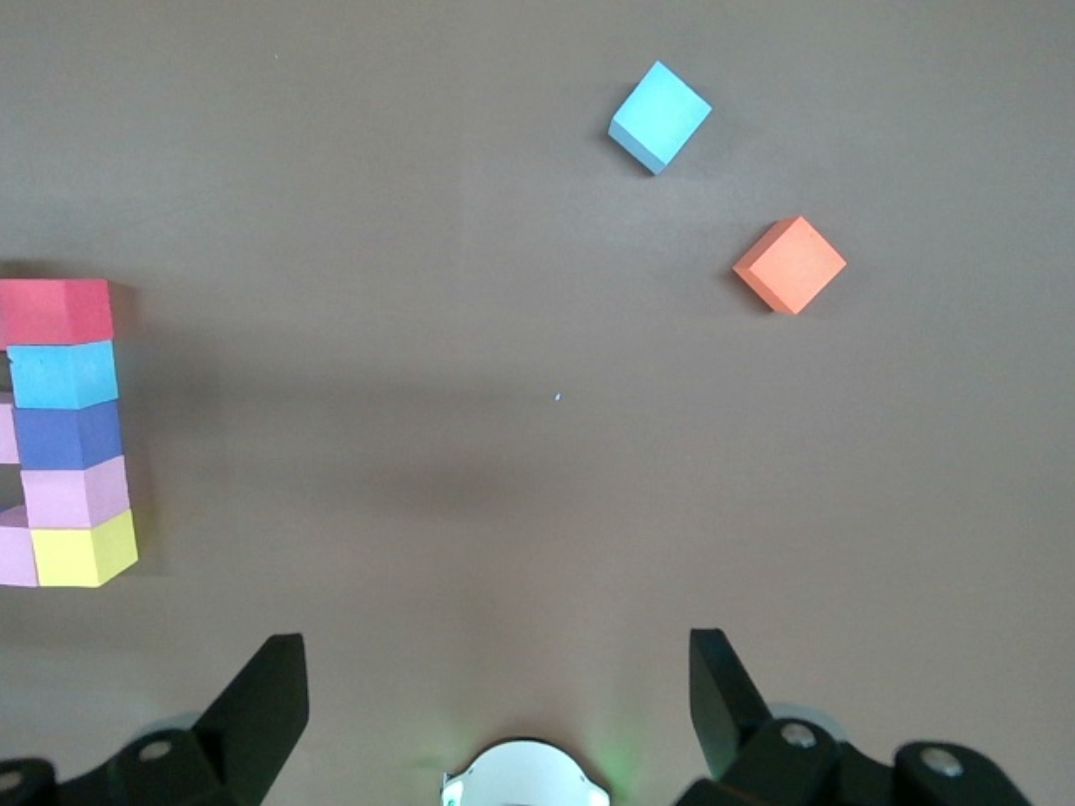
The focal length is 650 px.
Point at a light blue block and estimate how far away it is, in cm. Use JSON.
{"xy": [51, 376], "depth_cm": 59.9}
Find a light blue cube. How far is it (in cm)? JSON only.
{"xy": [662, 113], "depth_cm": 54.0}
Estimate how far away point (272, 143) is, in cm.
61.1
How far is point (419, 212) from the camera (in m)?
0.619
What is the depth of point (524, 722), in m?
0.723
